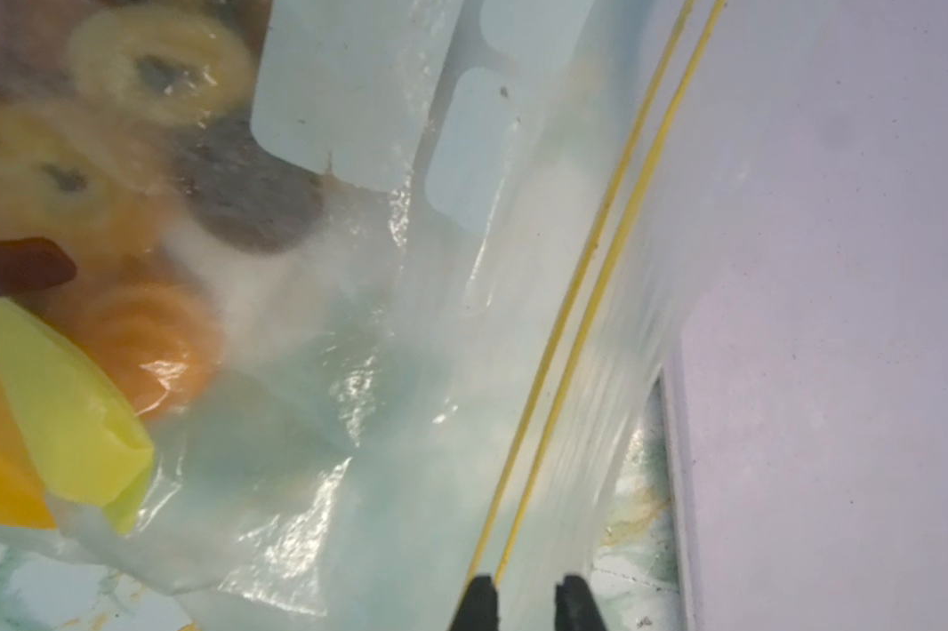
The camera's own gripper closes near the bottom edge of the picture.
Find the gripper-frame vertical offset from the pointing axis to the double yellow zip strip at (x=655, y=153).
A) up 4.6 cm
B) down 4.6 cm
A) up 4.6 cm
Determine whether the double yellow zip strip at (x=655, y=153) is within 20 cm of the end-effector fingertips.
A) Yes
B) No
A) Yes
